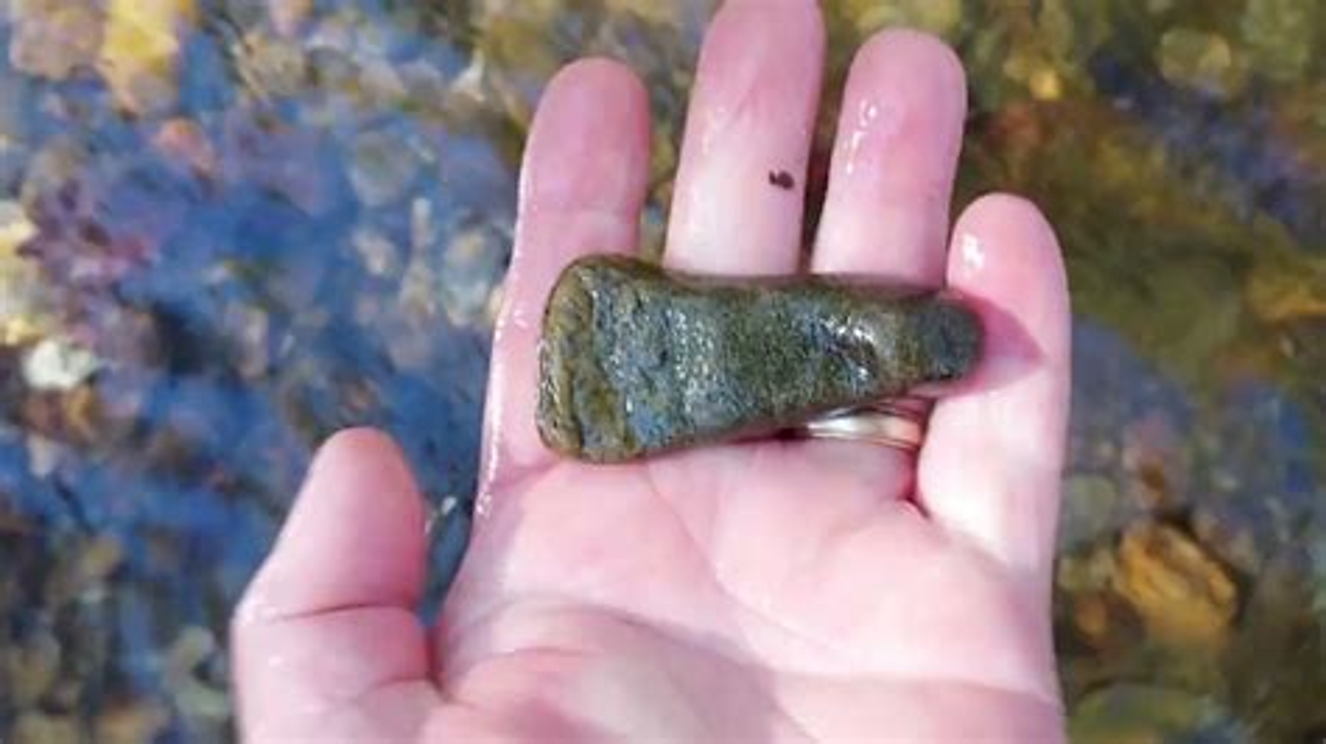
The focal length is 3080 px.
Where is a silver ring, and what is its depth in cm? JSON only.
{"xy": [874, 423], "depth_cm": 51.1}
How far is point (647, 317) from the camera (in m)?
0.513
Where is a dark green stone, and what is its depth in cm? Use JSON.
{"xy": [728, 353], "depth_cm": 51.3}
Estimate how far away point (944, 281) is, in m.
0.519
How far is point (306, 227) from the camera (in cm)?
62.1
